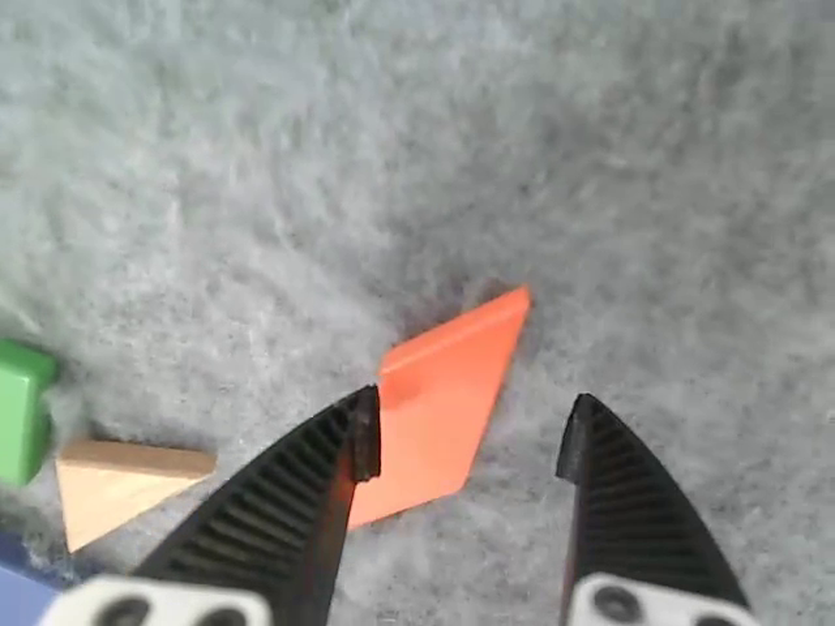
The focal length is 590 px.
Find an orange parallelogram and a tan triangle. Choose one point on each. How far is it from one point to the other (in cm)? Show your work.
Orange parallelogram: at (444, 398), depth ≈ 14.0 cm
Tan triangle: at (118, 480), depth ≈ 14.8 cm
Gap in the image plane ≈ 8.3 cm
Depth gap = 14.8 - 14.0 = 0.8 cm
Distance = √(gap in the image plane² + depth gap²) = √(8.3² + 0.8²) = 8.3 cm
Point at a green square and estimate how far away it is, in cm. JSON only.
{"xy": [22, 411], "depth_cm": 13.6}
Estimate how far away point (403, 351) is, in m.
0.137
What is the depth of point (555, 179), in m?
0.123
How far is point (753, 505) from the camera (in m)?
0.158
